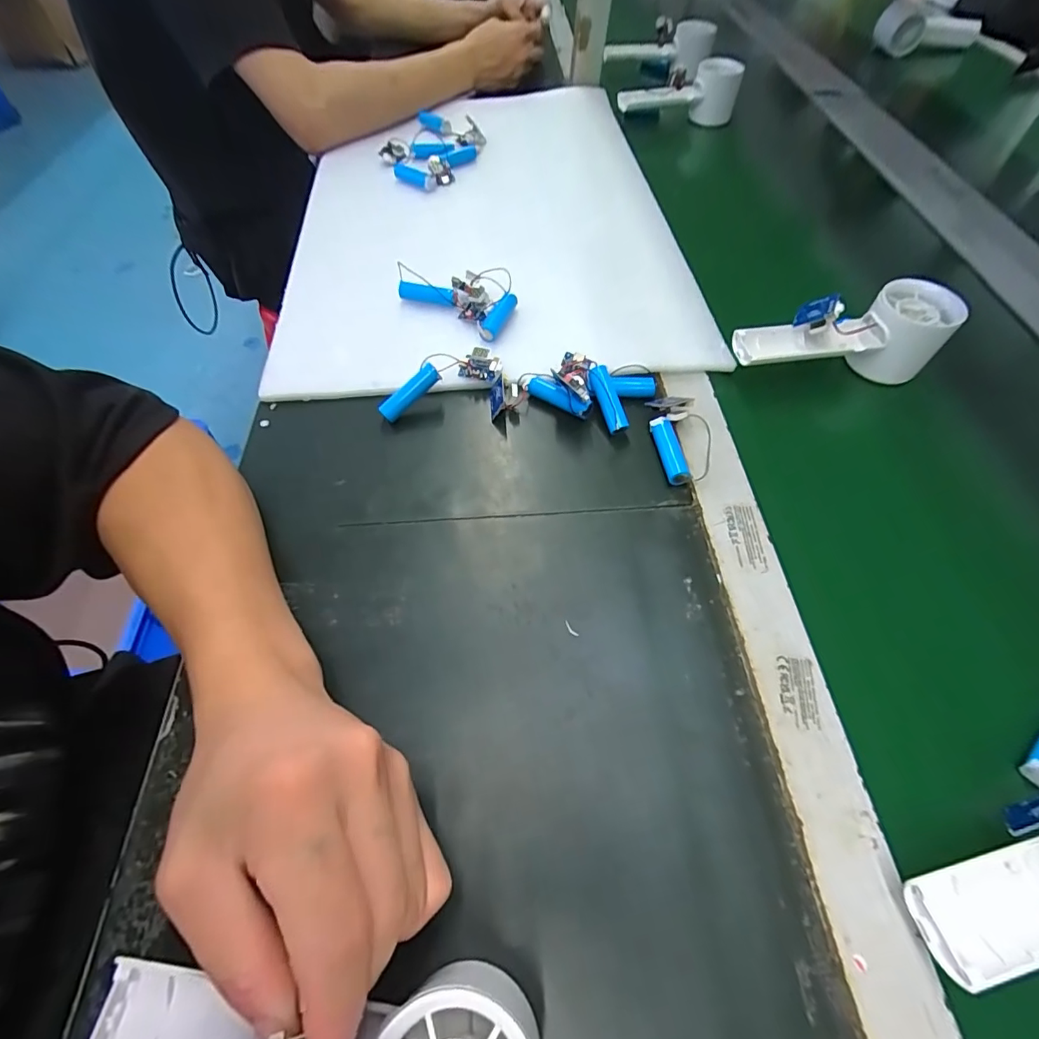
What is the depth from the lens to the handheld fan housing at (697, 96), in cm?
65.7
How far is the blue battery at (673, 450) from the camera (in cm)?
34.2
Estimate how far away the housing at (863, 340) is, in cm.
38.3
